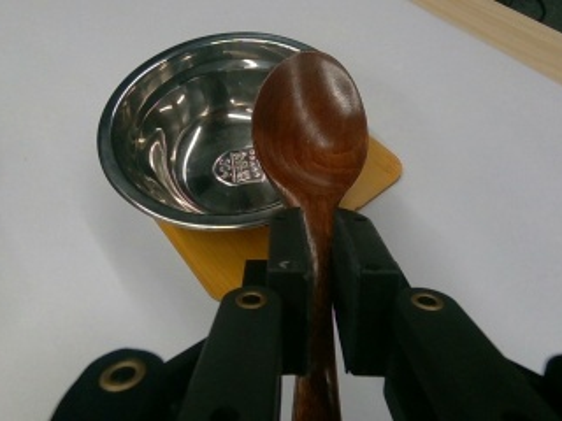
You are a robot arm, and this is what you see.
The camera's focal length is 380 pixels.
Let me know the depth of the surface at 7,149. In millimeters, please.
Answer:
256 mm
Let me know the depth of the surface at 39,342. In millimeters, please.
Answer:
190 mm
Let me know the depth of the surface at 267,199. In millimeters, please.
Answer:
226 mm
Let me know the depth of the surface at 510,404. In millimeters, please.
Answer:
47 mm
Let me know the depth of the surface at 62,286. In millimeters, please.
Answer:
205 mm
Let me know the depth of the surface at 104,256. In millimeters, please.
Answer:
214 mm
